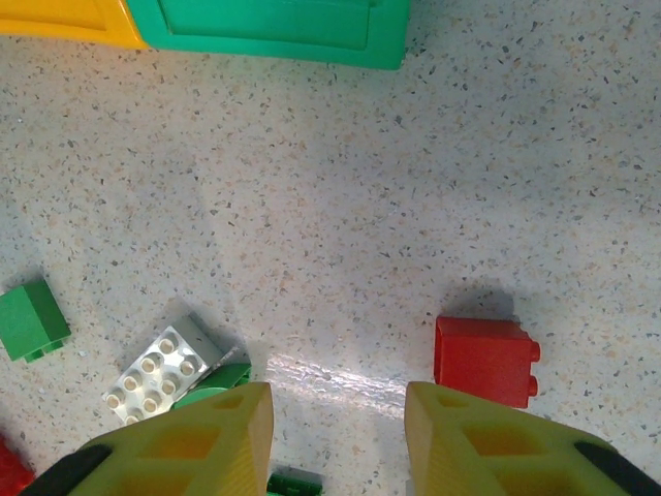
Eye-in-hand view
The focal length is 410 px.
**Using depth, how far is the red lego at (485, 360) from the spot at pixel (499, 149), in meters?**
0.100 m

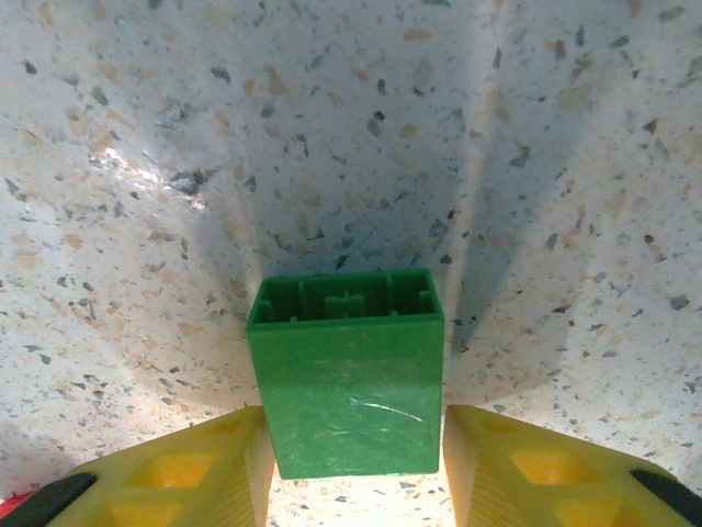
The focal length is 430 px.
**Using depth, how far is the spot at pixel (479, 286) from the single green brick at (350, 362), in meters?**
0.029 m

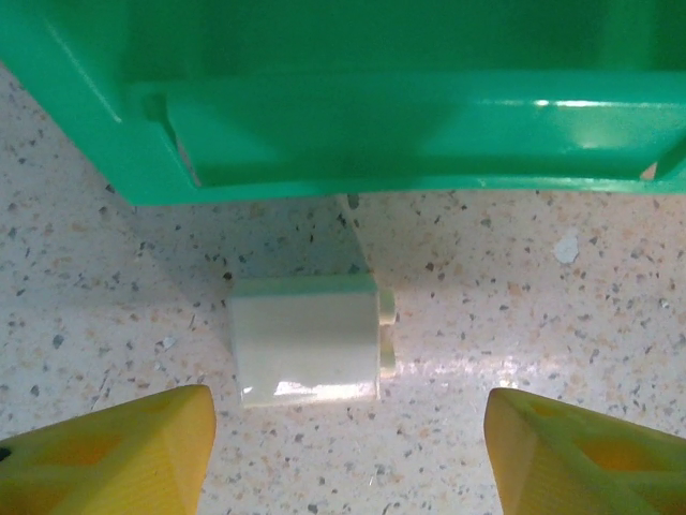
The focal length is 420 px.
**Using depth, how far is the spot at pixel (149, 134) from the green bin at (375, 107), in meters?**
0.035 m

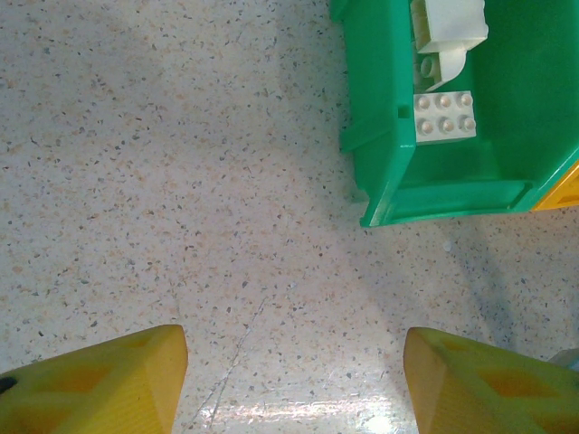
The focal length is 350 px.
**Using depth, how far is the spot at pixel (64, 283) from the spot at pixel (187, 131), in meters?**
0.116 m

